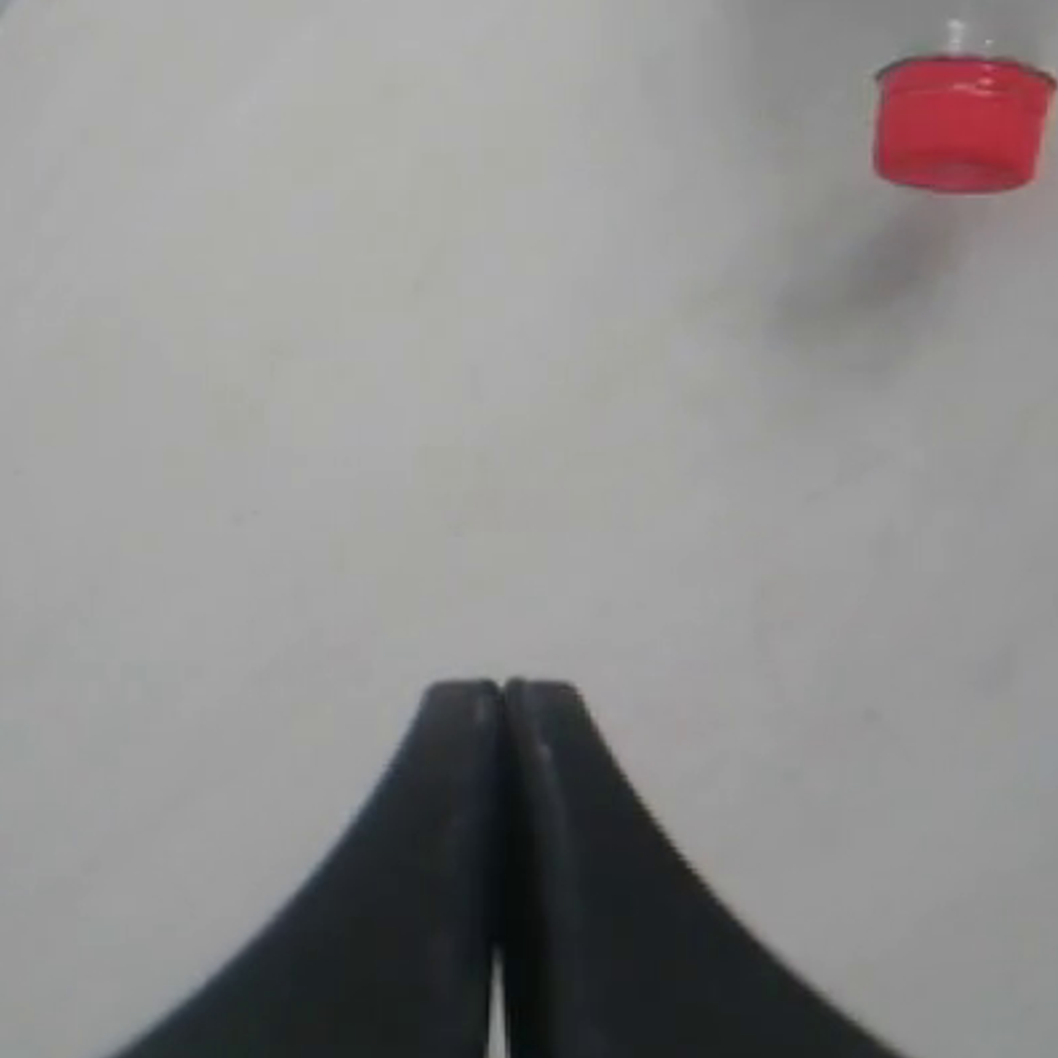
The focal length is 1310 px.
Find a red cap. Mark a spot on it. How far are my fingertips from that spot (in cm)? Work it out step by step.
Where the fingertips would meet: at (518, 780), depth: about 12.0 cm
Red cap: at (960, 116), depth: about 24.8 cm
Ahead = object depth - fingertip depth = 24.8 - 12.0 = 12.8 cm
Right of the fingertips: about 8.5 cm
Down from the fingertips: about -9.1 cm
Total distance = sqrt(ahead^2 + right^2 + down^2) = sqrt(12.8^2 + 8.5^2 + (-9.1)^2) = 17.9 cm
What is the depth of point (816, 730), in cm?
29.2
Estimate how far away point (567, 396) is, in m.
0.34
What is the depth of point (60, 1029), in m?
0.40
